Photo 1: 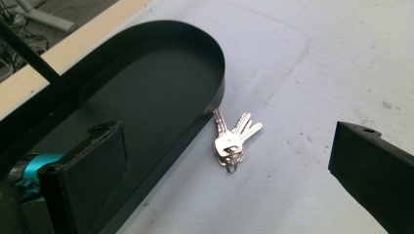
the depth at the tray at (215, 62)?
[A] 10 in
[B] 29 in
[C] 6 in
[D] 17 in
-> [A] 10 in
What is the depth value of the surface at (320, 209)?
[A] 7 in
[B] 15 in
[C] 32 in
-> [A] 7 in
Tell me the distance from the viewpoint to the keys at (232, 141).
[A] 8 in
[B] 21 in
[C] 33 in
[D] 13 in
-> [A] 8 in
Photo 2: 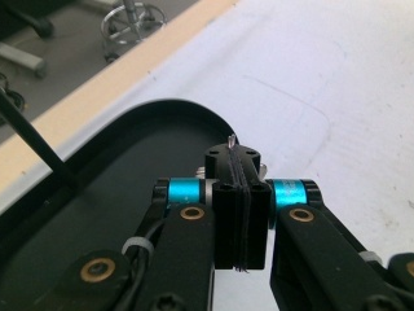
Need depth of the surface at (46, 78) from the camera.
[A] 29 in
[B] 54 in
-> [B] 54 in
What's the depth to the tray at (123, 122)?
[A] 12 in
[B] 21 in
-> [A] 12 in
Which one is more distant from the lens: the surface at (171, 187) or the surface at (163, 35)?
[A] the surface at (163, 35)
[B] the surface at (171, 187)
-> [A] the surface at (163, 35)
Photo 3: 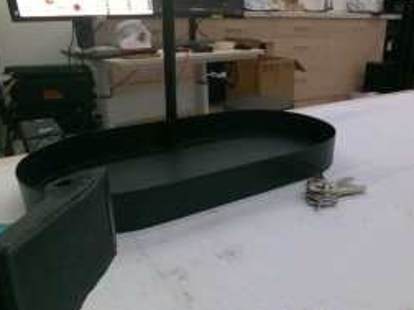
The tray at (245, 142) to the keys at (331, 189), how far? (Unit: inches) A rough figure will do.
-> 6 in.
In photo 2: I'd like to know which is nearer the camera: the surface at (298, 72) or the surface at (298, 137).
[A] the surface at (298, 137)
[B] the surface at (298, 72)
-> [A] the surface at (298, 137)
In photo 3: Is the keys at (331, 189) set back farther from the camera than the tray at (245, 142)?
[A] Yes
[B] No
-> [B] No
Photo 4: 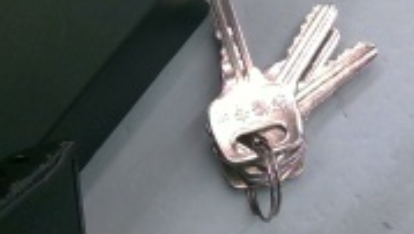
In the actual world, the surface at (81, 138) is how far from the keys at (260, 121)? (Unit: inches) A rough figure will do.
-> 2 in.
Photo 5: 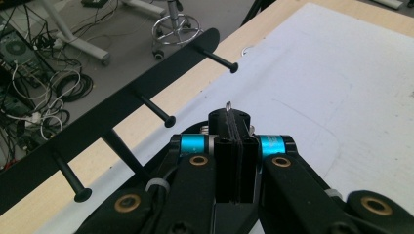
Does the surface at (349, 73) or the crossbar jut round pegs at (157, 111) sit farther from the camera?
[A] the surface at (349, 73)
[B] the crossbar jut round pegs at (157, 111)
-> [A] the surface at (349, 73)
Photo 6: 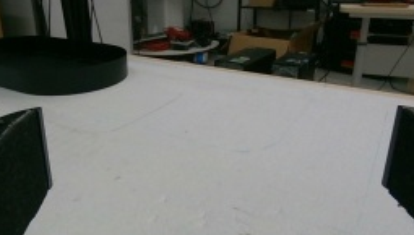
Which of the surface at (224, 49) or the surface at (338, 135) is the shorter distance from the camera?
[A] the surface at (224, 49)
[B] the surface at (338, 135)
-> [B] the surface at (338, 135)
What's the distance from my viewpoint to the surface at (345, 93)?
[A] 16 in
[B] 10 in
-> [A] 16 in
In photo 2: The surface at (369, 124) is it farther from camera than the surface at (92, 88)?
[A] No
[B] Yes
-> [A] No
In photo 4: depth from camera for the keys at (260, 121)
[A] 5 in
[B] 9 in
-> [A] 5 in
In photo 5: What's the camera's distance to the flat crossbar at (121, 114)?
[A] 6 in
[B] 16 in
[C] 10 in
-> [A] 6 in
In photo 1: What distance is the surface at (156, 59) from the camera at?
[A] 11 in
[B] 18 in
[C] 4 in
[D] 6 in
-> [A] 11 in
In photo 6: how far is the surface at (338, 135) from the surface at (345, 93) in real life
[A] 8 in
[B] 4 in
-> [B] 4 in
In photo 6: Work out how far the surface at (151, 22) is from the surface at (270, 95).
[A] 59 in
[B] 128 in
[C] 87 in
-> [C] 87 in
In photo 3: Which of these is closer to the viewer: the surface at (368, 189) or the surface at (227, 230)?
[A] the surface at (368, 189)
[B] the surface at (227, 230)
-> [B] the surface at (227, 230)
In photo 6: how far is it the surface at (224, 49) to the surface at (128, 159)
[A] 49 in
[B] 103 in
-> [B] 103 in
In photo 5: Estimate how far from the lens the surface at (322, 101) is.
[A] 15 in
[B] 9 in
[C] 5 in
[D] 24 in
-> [A] 15 in
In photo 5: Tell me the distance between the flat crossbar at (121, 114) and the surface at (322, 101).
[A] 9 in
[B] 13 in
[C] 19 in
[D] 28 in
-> [B] 13 in
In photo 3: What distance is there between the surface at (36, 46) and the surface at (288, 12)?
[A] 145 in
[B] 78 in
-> [B] 78 in
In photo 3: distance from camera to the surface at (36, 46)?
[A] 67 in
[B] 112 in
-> [B] 112 in
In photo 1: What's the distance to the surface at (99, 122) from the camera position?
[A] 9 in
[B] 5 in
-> [A] 9 in
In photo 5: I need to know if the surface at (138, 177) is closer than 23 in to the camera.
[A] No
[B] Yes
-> [B] Yes
